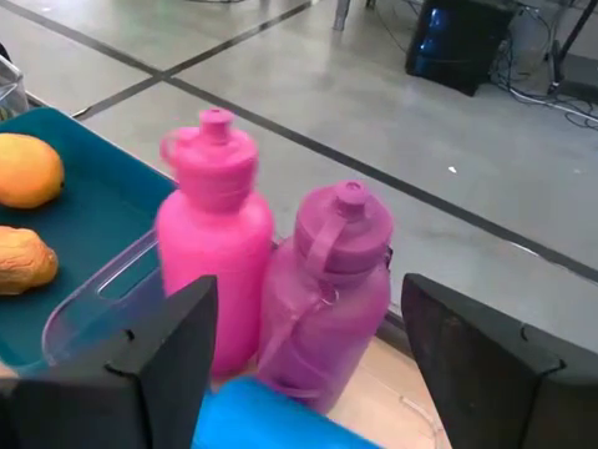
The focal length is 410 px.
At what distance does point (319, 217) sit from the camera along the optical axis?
0.18 meters

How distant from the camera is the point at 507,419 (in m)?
0.07

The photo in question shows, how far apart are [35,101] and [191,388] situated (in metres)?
0.56

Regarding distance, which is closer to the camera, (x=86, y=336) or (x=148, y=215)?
(x=86, y=336)

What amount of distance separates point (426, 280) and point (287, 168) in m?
1.72

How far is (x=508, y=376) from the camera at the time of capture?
0.222ft

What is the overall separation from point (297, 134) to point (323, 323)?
1860mm

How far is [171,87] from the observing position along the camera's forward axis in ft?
7.01

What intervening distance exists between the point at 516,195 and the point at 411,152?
501 mm

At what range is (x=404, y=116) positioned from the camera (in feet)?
7.30

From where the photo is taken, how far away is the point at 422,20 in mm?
2366

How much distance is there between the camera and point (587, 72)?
264.0 centimetres

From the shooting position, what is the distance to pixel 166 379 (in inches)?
2.64

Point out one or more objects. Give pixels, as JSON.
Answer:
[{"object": "clear tray", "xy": [99, 299]}]

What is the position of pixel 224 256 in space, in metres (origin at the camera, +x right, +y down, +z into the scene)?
(-0.040, 0.017, 0.215)

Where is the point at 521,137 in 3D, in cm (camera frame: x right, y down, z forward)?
(118.3, -46.2, 221.2)

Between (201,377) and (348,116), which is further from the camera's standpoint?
(348,116)

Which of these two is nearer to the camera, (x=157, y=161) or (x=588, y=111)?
(x=157, y=161)
